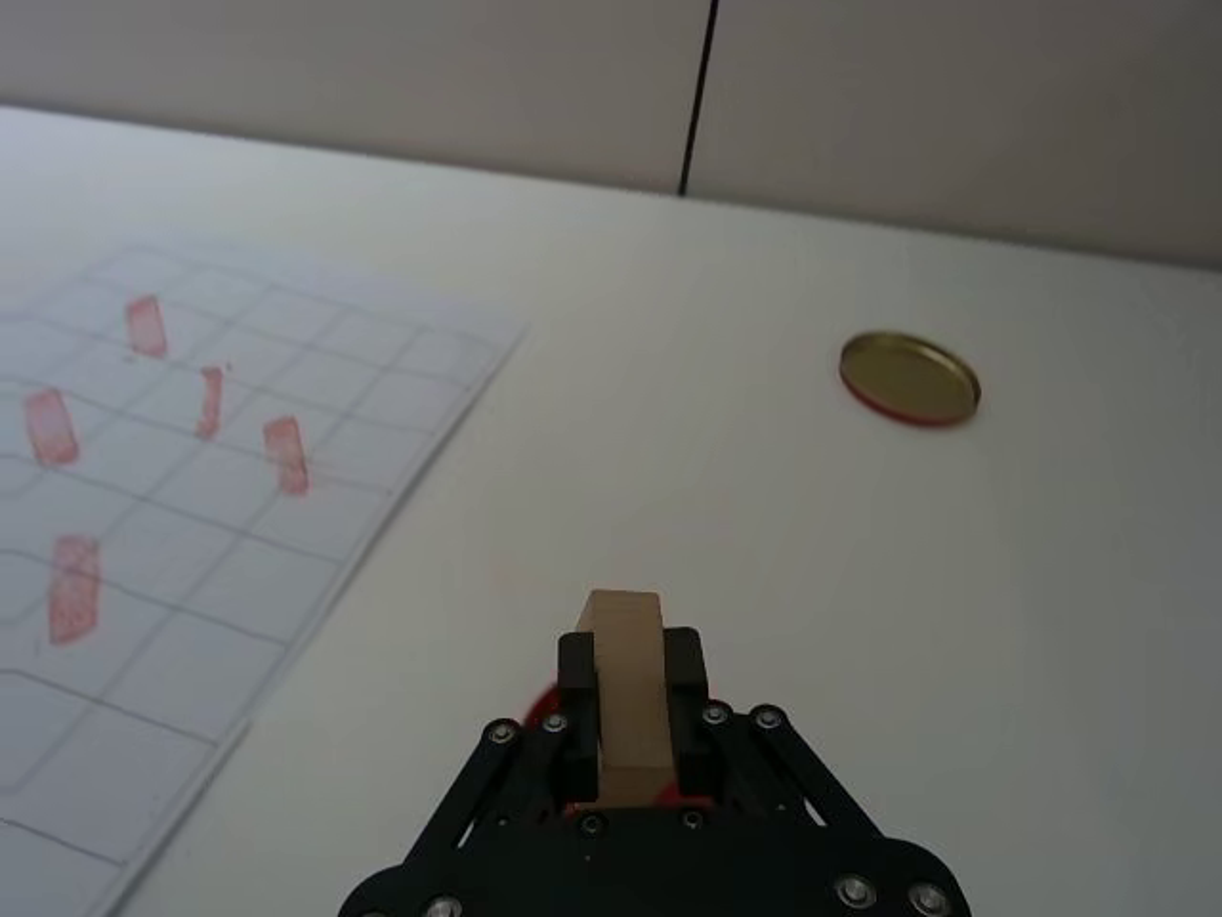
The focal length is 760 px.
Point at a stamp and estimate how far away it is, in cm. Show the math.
Position in the image: (623, 660)
Endpoints: (600, 698), (667, 693)
Apparent size = sqrt((667 - 600)**2 + (698 - 693)**2) = 67 px
Actual size ~ 1.4 cm
Depth = focal length * actual size / apparent size = 760 * 1.4 / 67 = 15.9 cm
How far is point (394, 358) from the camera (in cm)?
32.8
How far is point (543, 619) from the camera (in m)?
0.245
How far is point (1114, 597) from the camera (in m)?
0.277
